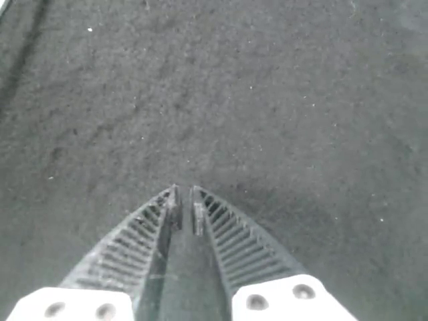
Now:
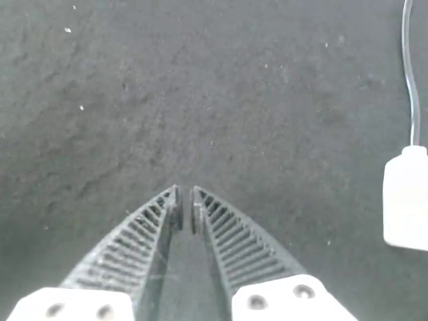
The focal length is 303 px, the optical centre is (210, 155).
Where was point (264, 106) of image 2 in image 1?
[322, 43]
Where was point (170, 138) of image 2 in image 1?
[200, 77]
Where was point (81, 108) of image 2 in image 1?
[90, 30]
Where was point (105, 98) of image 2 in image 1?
[120, 19]
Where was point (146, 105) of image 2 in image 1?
[170, 32]
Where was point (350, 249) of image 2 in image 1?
[408, 228]
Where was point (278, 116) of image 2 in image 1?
[339, 58]
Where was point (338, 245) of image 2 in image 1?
[394, 223]
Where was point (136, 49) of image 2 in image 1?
out of view
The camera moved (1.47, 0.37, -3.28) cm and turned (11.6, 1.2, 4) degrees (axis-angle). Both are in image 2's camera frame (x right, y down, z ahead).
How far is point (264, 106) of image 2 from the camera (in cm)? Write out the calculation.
Match in image 1: (322, 43)
Lens distortion: small
Without the rotation = (322, 43) rotated by (-11.6, -1.2, -4) degrees = (304, 102)
Disparity in x = 304 - 264 = 40 px
Pixels from centre = 304 - 210 = 94 px
Depth = (focal length * move right - pixels from centre * move ahead) / disparity = (303 * 1.47 - 94 * (-3.28)) / 40 = (445.41 - (-308.32)) / 40 = 753.73 / 40 = 18.8 cm
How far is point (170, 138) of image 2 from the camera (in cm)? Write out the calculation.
Match in image 1: (200, 77)
Lens distortion: small
Without the rotation = (200, 77) rotated by (-11.6, -1.2, -4) degrees = (191, 141)
Disparity in x = 191 - 170 = 21 px
Pixels from centre = 191 - 210 = -19 px
Depth = (focal length * move right - pixels from centre * move ahead) / disparity = (303 * 1.47 - (-19) * (-3.28)) / 21 = (445.41 - 62.32) / 21 = 383.09 / 21 = 18.2 cm
